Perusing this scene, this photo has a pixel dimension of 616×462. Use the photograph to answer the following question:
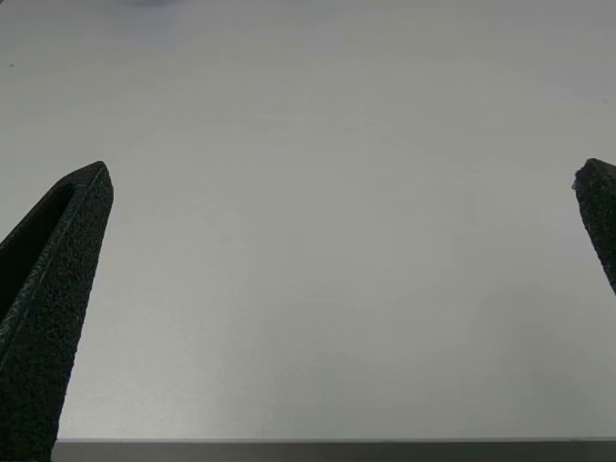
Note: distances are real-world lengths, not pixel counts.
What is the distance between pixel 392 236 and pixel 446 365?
7.5 cm

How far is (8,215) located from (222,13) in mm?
260

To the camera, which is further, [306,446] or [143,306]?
[143,306]

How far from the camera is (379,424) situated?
0.746ft

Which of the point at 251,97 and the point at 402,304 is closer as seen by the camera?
the point at 402,304

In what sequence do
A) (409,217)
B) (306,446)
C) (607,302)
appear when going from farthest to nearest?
(409,217)
(607,302)
(306,446)

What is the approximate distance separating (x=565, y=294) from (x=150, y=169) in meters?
0.229

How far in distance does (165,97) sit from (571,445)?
310mm

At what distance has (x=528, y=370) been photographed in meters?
0.241

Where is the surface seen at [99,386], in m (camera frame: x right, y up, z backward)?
(-0.085, -0.063, -0.242)

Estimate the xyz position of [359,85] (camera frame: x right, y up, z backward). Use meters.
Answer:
(0.035, 0.100, -0.397)

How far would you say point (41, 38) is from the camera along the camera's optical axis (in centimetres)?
46.5

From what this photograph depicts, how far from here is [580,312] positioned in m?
0.261

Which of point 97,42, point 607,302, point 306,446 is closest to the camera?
point 306,446

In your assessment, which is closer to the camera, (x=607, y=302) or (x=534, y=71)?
(x=607, y=302)

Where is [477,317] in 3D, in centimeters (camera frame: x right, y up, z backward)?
(7.4, -3.8, -26.0)

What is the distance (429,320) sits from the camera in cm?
26.0

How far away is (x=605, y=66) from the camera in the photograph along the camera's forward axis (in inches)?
15.97

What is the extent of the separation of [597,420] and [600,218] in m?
0.142

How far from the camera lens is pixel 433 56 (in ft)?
1.387

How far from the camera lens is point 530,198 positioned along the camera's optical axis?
313mm

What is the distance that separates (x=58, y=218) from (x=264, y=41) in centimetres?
37.5

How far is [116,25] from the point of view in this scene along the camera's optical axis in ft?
1.565
